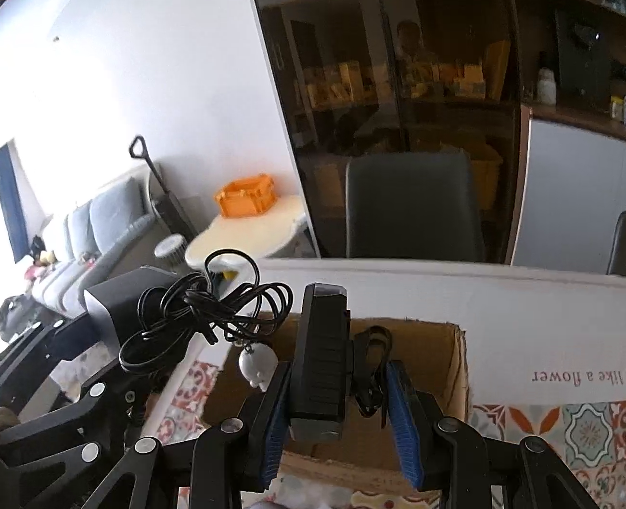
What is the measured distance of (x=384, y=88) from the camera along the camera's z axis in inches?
36.02

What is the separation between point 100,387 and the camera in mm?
77

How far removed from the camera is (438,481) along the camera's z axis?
53mm

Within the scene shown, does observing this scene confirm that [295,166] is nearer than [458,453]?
No

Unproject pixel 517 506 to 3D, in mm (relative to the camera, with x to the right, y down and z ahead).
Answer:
(49, 59, 39)

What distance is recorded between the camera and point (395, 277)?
1.809 feet

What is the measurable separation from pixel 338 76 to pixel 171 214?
1291 mm

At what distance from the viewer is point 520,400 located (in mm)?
289

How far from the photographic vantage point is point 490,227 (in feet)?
3.567

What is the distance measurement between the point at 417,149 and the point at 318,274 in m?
0.706

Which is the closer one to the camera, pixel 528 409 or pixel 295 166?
pixel 528 409

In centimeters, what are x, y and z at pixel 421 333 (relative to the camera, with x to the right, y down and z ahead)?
(10.8, 7.8, 27.6)

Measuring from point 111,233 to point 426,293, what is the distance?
226.3 cm

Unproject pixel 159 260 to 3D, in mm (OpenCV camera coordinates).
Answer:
(-821, 11, 1445)

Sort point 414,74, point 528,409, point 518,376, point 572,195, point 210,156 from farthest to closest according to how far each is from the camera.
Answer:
point 210,156, point 414,74, point 572,195, point 518,376, point 528,409

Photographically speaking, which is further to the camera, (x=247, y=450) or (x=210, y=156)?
(x=210, y=156)

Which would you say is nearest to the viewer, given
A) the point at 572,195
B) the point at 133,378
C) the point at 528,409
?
the point at 133,378

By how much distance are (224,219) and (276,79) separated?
86.2 cm

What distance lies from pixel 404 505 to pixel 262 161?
1605 millimetres

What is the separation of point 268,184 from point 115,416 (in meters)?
1.533

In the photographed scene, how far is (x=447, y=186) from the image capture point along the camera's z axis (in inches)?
29.91

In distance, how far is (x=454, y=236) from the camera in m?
0.788

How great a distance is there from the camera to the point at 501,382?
32.3cm
